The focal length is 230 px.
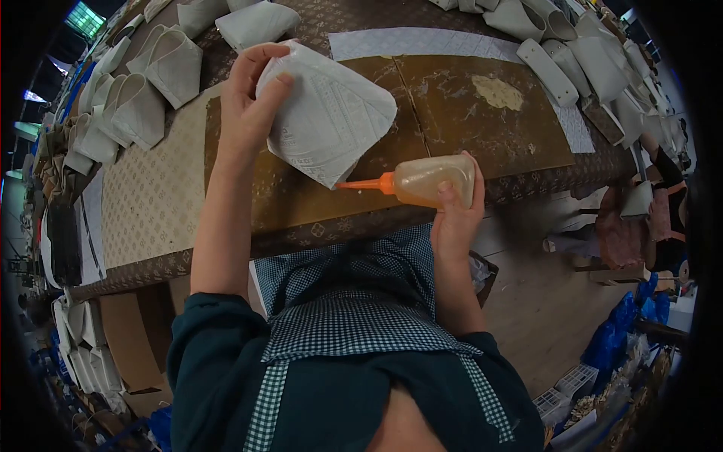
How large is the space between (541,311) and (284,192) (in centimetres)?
144.2

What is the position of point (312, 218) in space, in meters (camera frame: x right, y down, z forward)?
(-0.063, -0.012, 0.359)

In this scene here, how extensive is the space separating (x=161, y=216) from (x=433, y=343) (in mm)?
553

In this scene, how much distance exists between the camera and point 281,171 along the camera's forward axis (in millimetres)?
363

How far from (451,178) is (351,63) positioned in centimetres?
31.9

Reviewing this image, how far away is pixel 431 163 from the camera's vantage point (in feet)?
0.855

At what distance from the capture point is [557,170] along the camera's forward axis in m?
0.349

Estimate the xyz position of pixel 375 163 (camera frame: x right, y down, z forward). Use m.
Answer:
(0.037, -0.100, 0.362)

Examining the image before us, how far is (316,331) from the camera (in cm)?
24.8

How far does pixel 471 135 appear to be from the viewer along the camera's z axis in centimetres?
35.7

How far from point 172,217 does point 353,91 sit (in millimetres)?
428

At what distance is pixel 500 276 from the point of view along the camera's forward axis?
1060 mm

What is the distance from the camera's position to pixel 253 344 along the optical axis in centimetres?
21.2

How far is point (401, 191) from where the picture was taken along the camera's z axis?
0.287 meters

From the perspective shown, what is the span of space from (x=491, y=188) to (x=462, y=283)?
0.184m

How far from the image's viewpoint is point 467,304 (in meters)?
0.307

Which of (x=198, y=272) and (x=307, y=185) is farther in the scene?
(x=307, y=185)

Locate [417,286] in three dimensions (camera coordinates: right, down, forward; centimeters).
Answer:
(14.7, 13.9, 49.9)

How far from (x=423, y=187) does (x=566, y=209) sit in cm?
140.6
